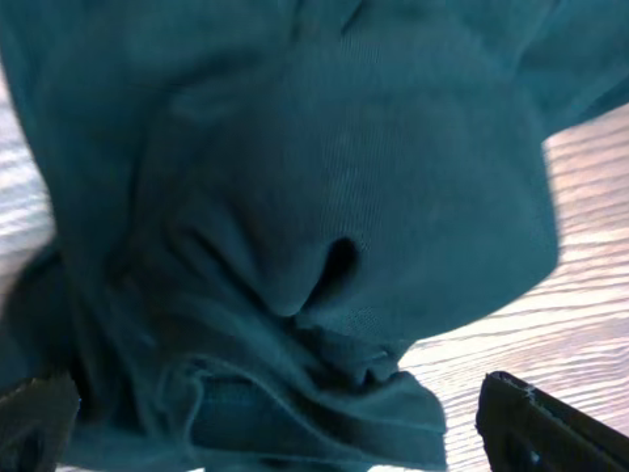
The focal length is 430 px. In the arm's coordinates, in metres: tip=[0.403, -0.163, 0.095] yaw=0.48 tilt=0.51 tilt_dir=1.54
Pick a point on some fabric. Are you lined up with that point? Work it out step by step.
Fabric: at (212, 302)
Going straight down, the gripper lands at: (233, 329)
Error right in the image ≈ -0.007 m
Error up in the image ≈ 0.010 m
Image right, in the arm's axes = (cos(yaw), sin(yaw)) = (cos(0.48), sin(0.48)) = (0.887, 0.462)
Image up, in the arm's axes = (-sin(yaw), cos(yaw)) = (-0.462, 0.887)
Move = error right · image right + error up · image up = -0.007 · (0.887, 0.462) + 0.010 · (-0.462, 0.887) = (-0.011, 0.006) m
Goal = tip + move = (0.403, -0.163) + (-0.011, 0.006) = (0.392, -0.157) m
Distance to move = √((-0.011)² + 0.006²) = 0.013 m
Lined up (within 0.02 m)? 0.013 < 0.02, so yes
